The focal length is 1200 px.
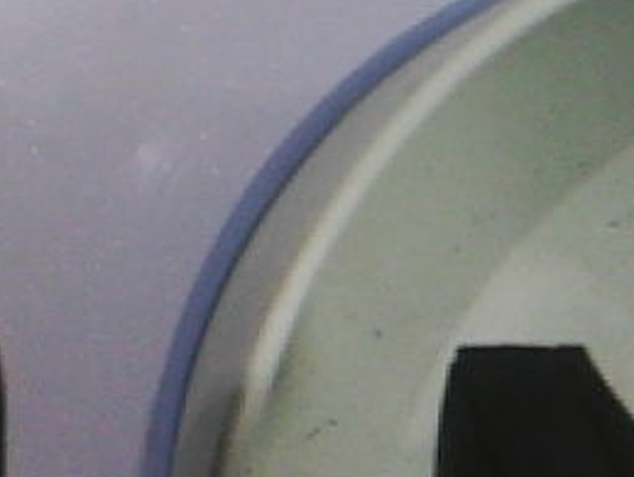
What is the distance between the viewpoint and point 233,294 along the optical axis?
0.133 metres

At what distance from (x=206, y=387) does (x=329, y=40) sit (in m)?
0.087

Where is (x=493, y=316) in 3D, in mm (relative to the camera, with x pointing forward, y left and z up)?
(189, -27, -12)

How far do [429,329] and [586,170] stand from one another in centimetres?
3.4

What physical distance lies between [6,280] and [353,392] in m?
0.058

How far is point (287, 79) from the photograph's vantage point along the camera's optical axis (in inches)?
7.65

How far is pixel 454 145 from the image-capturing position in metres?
0.167

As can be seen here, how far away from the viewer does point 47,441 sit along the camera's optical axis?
0.195 meters

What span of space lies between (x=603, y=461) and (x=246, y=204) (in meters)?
0.101

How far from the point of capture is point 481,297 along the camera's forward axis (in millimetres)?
188

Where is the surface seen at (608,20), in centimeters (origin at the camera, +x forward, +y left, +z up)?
(15.4, -3.7, 2.8)

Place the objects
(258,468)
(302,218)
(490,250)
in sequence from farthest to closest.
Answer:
(490,250)
(258,468)
(302,218)

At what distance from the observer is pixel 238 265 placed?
14.3cm

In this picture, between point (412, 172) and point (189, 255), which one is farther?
point (189, 255)

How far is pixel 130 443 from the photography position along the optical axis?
198 millimetres

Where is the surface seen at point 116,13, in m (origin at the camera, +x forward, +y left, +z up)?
(0.188, 0.032, 0.036)

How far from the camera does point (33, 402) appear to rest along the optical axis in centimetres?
19.3

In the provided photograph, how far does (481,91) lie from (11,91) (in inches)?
2.94

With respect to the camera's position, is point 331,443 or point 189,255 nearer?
point 331,443

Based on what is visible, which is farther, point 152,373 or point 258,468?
point 152,373

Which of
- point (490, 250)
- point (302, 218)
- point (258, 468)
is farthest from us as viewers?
point (490, 250)

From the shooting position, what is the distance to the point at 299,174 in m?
0.144

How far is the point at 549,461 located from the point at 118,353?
0.357ft
